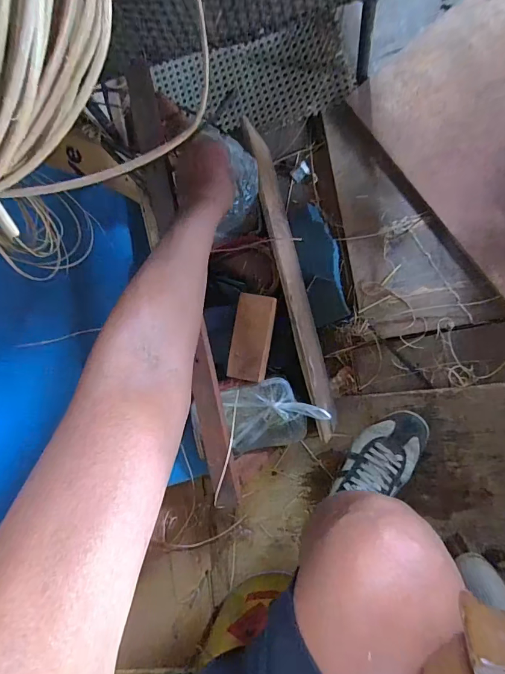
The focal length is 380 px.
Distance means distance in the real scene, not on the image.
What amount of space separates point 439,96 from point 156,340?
26.25 inches

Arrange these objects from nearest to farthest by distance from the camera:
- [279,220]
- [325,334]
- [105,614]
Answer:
[105,614], [279,220], [325,334]

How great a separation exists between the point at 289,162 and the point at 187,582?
0.824m

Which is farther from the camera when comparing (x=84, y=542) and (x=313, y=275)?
(x=313, y=275)

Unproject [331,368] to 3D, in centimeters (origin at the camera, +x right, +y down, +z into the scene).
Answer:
(14.9, 6.0, 72.2)

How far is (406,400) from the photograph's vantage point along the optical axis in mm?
690

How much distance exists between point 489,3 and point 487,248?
0.394 m

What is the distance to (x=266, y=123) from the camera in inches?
29.38

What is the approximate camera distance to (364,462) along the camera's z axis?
65.8 centimetres

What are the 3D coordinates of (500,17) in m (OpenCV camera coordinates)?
(0.397, -0.512, 0.609)

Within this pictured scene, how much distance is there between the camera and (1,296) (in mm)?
519

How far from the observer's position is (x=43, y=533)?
0.170 metres

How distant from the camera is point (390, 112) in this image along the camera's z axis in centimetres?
66.0

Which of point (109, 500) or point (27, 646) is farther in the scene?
point (109, 500)

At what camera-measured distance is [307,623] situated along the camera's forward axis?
0.810 ft

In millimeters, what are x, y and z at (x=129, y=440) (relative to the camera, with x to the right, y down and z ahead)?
(-69, 58, 213)

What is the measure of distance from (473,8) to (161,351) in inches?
30.63

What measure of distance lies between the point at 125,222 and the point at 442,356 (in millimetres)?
607

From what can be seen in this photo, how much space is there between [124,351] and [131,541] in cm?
12.7

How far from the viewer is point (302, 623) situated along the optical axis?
25.0cm

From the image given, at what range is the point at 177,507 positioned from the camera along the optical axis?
721 millimetres

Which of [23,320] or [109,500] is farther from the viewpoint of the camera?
[23,320]

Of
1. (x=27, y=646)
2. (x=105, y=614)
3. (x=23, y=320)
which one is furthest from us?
(x=23, y=320)
